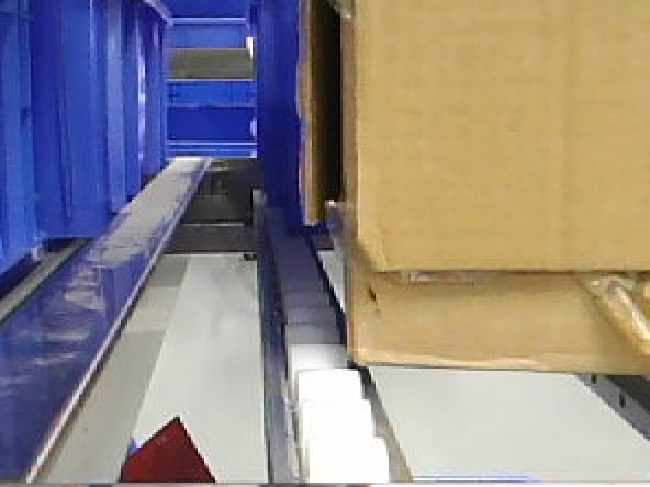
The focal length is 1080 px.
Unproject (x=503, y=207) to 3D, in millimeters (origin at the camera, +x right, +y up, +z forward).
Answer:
(56, 11, 346)

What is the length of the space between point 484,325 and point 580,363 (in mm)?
33

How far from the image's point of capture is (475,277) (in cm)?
35.5

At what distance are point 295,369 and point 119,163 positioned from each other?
0.366m

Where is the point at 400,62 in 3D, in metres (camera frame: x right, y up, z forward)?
(0.023, 0.056, 0.341)

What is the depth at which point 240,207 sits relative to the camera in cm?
99.3

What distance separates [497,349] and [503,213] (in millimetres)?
47

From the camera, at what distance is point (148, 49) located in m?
0.822

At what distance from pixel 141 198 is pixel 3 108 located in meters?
0.246

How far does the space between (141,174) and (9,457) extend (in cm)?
53.0

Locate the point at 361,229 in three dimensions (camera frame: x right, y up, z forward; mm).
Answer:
(12, 4, 349)

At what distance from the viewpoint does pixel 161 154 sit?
3.145ft

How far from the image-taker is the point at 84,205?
0.659 metres

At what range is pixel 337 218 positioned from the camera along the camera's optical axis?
371 millimetres

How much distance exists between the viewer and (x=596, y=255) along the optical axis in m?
0.347

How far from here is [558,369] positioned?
0.360 metres

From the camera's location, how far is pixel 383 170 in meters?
0.347

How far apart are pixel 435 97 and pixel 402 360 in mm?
88
